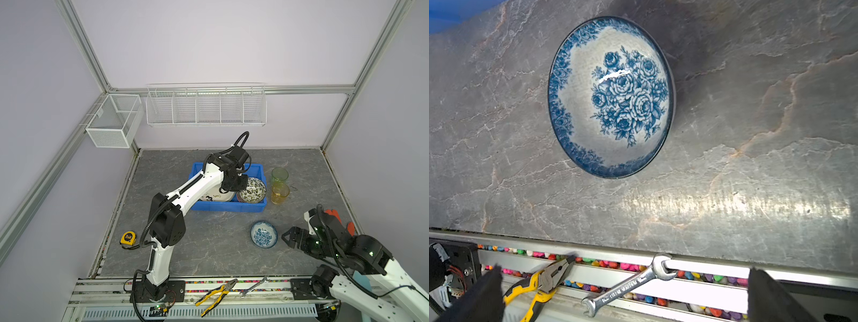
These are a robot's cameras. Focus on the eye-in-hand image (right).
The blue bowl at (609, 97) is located 193 mm from the end effector's fingertips.
